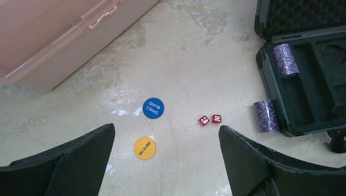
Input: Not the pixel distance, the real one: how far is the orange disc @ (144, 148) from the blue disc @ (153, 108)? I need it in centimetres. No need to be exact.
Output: 9
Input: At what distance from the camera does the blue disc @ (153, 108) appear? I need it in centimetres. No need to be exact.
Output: 40
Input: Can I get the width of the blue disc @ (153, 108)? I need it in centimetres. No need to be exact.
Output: 5
